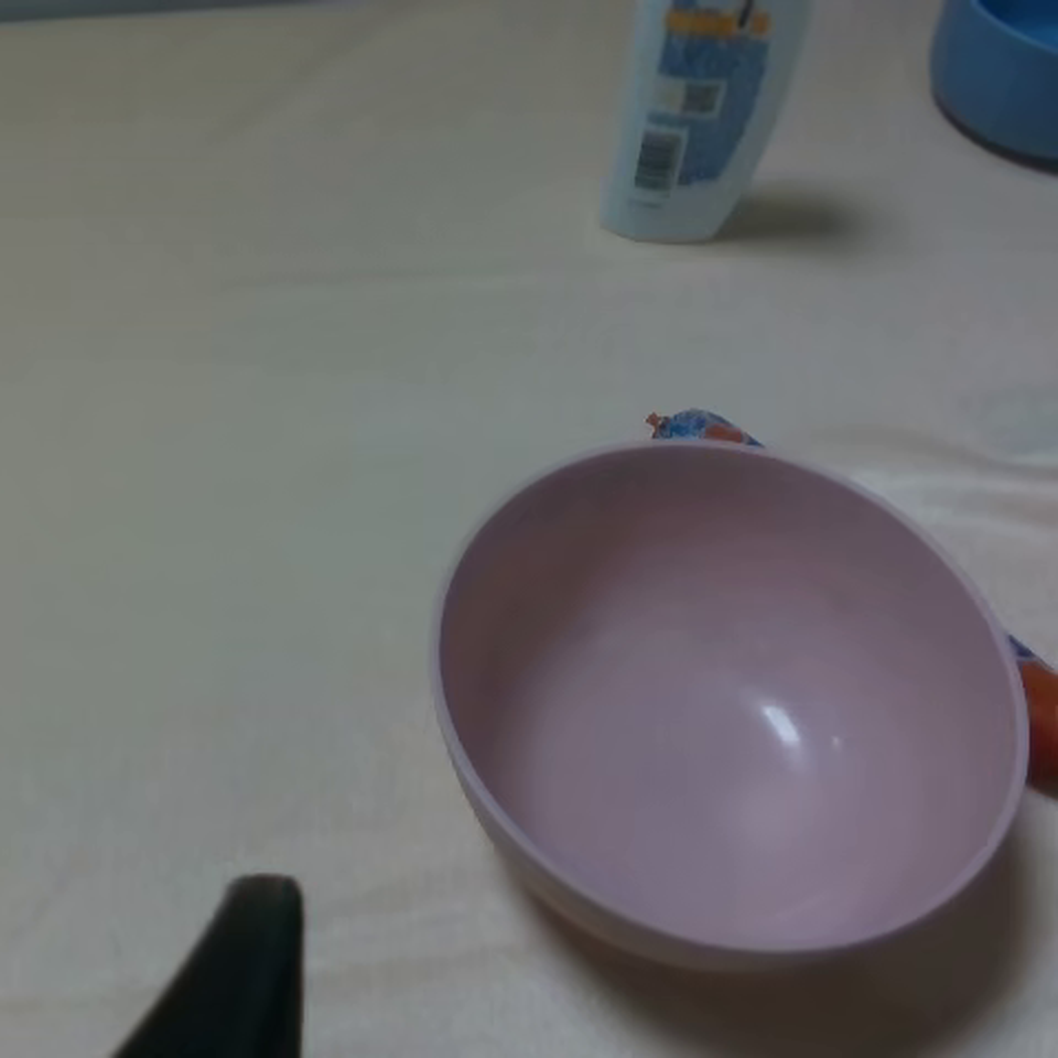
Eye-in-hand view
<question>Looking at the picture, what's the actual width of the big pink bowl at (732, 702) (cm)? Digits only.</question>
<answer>14.8</answer>
